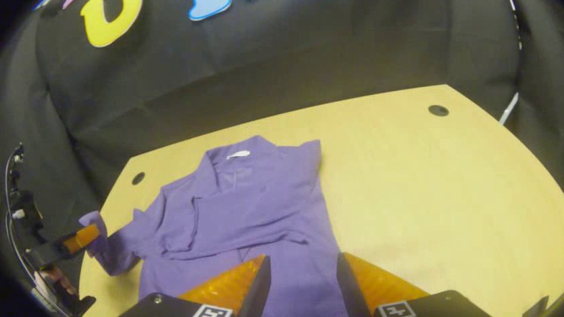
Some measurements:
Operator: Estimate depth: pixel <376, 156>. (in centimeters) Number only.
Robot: 38.6
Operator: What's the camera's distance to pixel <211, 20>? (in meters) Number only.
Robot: 0.399
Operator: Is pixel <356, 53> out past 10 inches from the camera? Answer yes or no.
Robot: yes
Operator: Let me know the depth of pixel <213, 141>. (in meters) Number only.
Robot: 0.600
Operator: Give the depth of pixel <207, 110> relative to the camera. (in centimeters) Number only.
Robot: 59.2
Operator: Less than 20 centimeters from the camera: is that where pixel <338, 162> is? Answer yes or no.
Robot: no
